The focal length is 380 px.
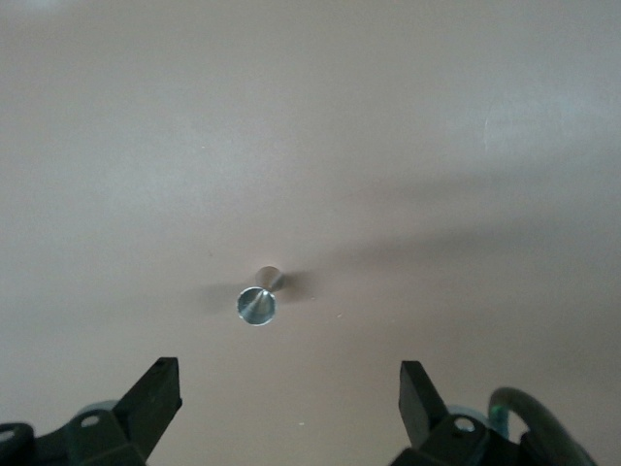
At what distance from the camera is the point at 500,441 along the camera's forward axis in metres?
0.109

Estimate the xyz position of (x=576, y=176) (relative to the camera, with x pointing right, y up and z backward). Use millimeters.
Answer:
(380, 88, -537)

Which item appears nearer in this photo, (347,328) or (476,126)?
(476,126)

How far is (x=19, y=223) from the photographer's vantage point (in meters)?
0.556

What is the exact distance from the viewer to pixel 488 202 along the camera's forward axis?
54.5 cm

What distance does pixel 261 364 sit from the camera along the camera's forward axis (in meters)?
0.589

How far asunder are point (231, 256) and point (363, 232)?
19.9cm

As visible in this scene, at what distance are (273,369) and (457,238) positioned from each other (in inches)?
13.63

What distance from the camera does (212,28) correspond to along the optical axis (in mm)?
509

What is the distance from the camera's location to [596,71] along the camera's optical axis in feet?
1.684

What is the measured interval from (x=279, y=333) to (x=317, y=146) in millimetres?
287

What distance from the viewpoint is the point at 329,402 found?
59.9 centimetres

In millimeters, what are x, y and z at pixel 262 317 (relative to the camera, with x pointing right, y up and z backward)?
(-64, -101, -469)

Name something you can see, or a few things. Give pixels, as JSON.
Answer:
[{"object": "jigger", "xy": [259, 300]}]

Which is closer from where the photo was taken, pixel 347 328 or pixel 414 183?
pixel 414 183

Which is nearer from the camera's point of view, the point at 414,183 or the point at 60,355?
the point at 414,183

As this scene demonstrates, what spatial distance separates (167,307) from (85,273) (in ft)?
0.436

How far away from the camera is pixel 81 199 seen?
549 mm
